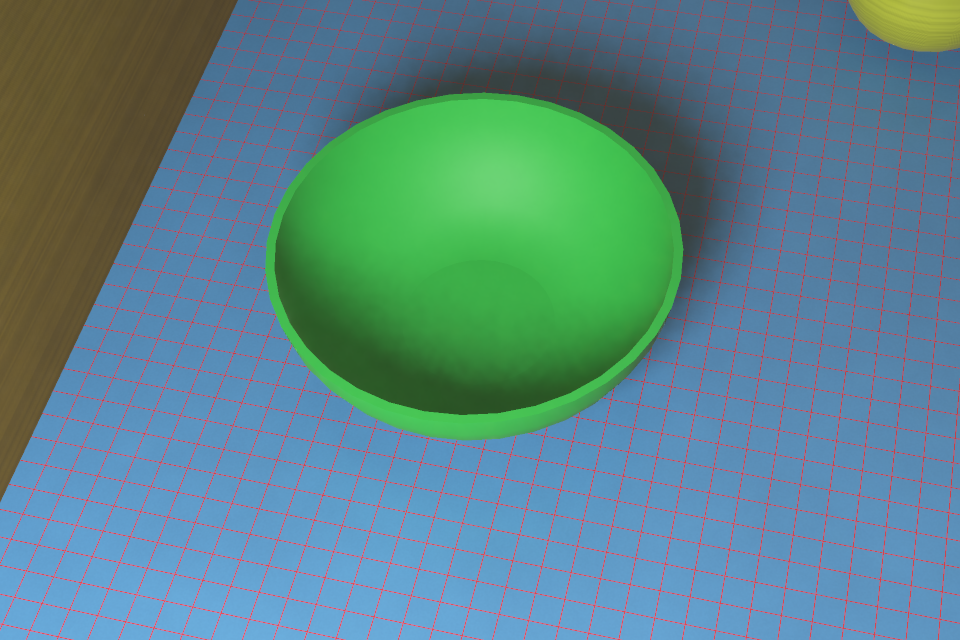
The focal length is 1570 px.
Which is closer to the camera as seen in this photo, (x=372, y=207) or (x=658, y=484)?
(x=658, y=484)

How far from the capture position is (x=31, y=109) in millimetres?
490

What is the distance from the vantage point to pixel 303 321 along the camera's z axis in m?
0.52

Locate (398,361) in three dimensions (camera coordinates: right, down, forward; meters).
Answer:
(-0.028, 0.014, 0.537)

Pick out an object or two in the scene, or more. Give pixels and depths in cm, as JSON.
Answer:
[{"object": "bowl", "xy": [474, 264], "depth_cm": 56.1}]

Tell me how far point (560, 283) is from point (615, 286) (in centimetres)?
2.2

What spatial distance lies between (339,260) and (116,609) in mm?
141

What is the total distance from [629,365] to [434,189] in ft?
0.39

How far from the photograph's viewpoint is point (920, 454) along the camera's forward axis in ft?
1.69

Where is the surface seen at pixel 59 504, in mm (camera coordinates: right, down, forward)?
(-138, 60, 515)

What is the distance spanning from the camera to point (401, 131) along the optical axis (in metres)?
0.55

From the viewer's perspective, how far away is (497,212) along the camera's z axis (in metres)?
0.57

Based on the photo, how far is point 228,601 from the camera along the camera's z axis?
0.49 m

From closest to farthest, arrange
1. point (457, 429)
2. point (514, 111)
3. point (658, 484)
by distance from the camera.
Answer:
point (457, 429)
point (658, 484)
point (514, 111)

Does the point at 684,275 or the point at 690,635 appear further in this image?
the point at 684,275

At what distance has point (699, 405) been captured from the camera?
528mm

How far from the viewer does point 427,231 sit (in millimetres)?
565

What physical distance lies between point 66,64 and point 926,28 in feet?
1.02
